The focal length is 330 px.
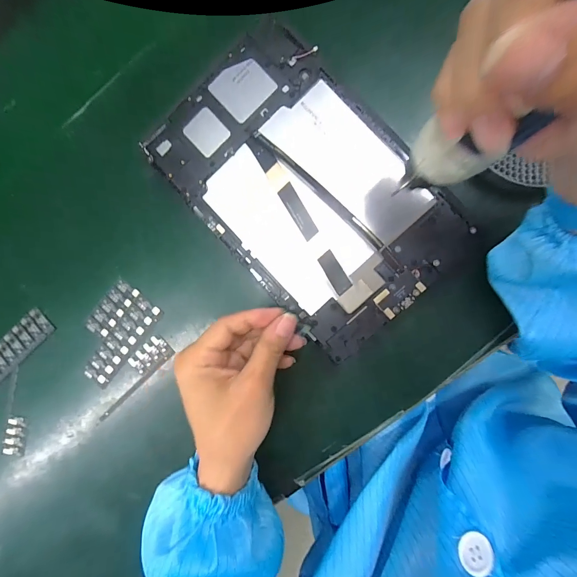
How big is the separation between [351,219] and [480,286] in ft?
0.362

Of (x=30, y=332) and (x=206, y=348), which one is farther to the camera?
(x=30, y=332)

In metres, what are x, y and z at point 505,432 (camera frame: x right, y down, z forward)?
(0.194, 0.129, 0.296)

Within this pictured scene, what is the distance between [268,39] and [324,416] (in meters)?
0.316

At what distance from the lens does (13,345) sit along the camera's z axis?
31.0cm

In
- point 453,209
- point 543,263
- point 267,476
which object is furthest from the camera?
point 267,476

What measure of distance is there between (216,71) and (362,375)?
279 millimetres

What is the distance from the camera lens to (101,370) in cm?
30.7

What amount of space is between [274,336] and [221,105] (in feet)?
0.615

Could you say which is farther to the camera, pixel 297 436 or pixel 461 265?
pixel 297 436

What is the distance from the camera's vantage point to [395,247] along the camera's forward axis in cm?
25.3

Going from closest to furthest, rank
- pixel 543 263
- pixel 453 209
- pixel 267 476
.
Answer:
pixel 543 263 < pixel 453 209 < pixel 267 476

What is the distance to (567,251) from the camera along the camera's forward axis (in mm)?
180

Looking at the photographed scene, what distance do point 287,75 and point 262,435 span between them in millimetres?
265

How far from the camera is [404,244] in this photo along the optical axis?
252 millimetres

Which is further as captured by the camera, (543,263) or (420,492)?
(420,492)

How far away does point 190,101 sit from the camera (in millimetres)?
266

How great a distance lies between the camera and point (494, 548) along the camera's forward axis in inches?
6.86

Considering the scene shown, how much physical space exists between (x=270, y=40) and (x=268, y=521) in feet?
1.189

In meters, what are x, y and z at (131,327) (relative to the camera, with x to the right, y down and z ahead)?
(-0.143, 0.036, 0.301)

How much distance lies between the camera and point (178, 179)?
0.877ft

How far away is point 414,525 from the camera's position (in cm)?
24.1

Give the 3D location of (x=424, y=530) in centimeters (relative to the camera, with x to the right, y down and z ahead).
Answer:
(9.6, 17.1, 23.4)
